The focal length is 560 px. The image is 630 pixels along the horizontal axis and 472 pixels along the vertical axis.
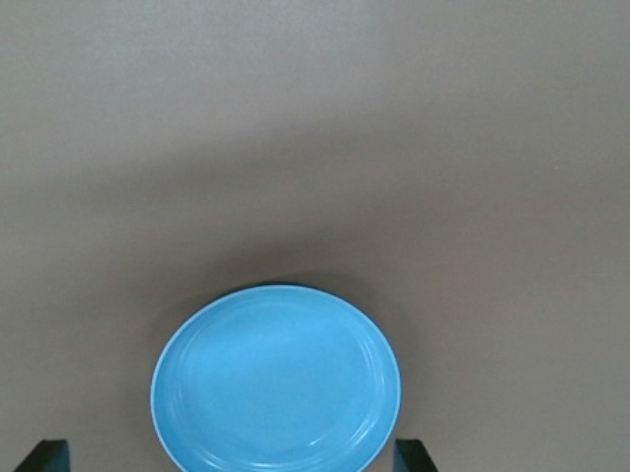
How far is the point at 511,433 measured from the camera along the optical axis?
51.0 centimetres

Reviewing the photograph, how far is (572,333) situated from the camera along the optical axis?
487 millimetres

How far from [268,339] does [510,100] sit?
0.26m

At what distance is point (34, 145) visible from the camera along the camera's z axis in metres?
0.38

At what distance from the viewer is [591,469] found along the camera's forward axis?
21.00 inches

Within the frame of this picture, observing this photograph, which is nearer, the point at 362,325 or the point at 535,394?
the point at 362,325

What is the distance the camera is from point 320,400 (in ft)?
1.53

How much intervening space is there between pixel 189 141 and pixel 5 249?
16.1cm

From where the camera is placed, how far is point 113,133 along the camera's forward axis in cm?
38.9

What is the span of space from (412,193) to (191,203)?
16.6 centimetres

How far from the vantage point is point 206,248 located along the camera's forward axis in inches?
16.64

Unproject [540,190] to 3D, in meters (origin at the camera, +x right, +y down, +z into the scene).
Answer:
(0.172, -0.035, 0.446)

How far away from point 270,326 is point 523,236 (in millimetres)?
212

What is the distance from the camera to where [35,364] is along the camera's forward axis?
42.9 cm

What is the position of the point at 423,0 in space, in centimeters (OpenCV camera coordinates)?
(7.4, -16.2, 39.4)

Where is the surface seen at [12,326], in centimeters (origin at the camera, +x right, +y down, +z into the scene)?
(-23.6, 7.1, 41.8)

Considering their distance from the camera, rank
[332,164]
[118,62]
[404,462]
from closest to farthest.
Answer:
[404,462] → [118,62] → [332,164]

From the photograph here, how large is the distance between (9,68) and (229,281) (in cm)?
21.7

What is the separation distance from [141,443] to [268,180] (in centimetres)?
25.0

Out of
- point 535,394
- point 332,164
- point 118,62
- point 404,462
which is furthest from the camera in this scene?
point 535,394

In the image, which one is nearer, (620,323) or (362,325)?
(362,325)

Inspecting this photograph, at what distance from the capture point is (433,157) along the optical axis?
427 mm

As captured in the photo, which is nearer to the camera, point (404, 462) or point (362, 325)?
point (404, 462)
